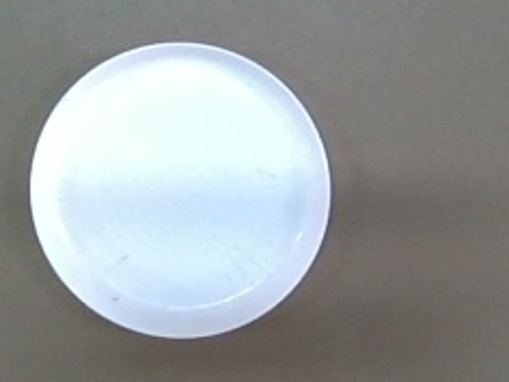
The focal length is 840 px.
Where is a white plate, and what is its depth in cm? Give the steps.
Pixel: (180, 180)
Opposite edges: (31, 191), (328, 191)
Span in pixels = 328 - 31 = 297 px
True span ≈ 18.4 cm
Depth = focal length · true span / span in pixels = 840 · 18.4 / 297 = 52.0 cm
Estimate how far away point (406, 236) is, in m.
0.541
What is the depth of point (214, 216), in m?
0.531
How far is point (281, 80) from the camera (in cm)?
52.4
